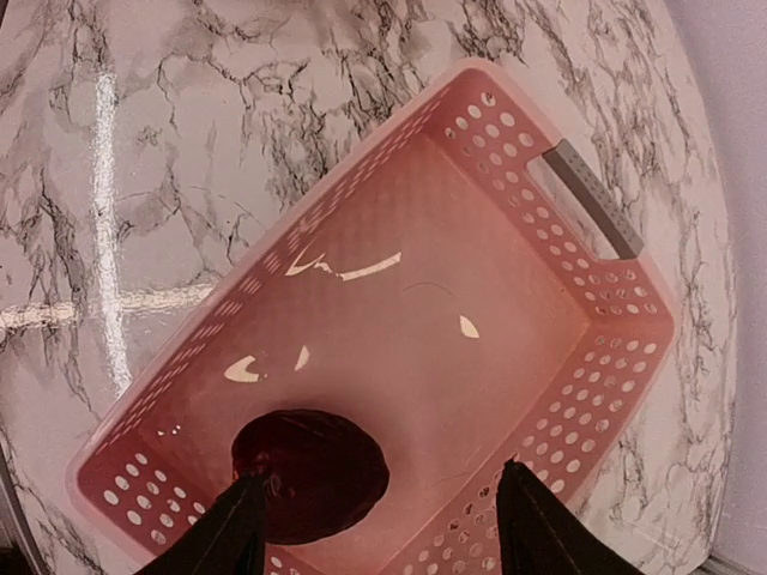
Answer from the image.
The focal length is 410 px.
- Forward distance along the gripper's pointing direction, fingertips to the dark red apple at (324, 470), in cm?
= 6.3
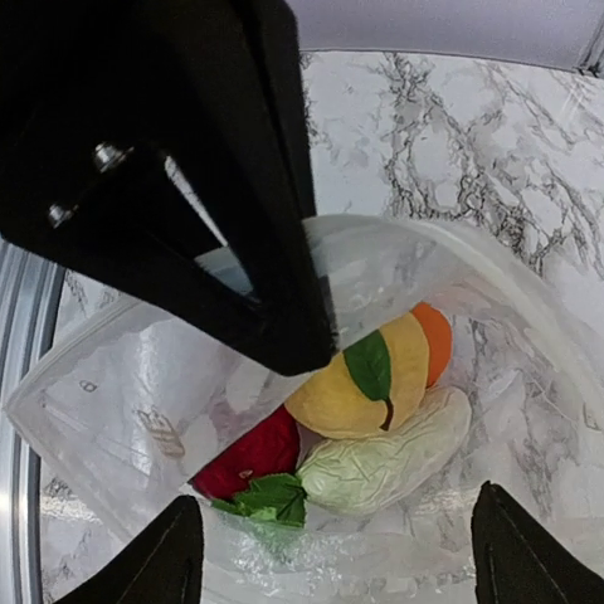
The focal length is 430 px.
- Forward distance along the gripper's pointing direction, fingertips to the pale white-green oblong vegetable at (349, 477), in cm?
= 7.8
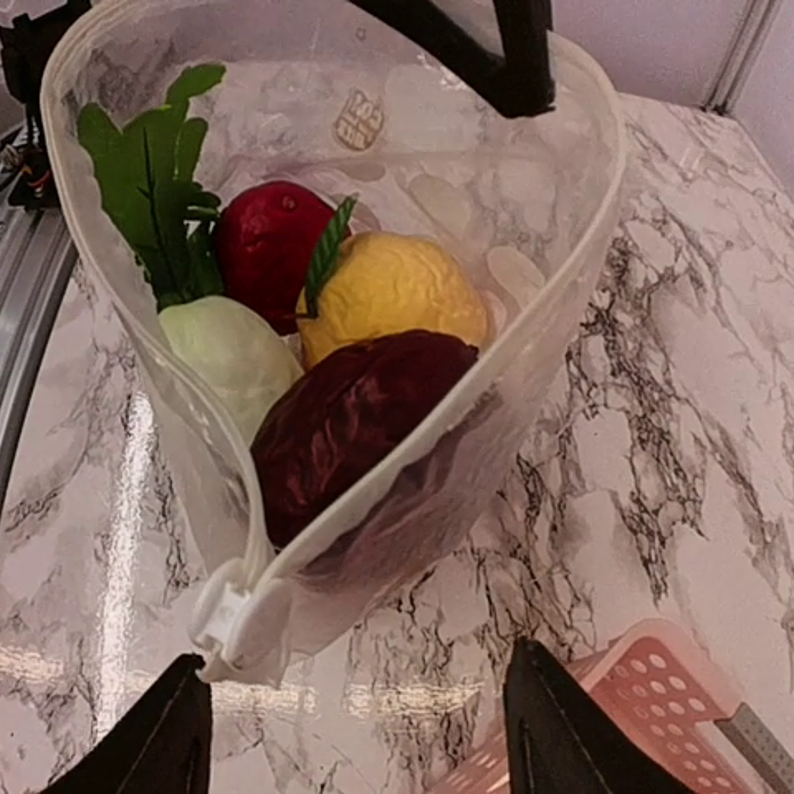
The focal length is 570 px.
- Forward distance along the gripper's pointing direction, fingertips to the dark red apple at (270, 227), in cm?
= 16.5
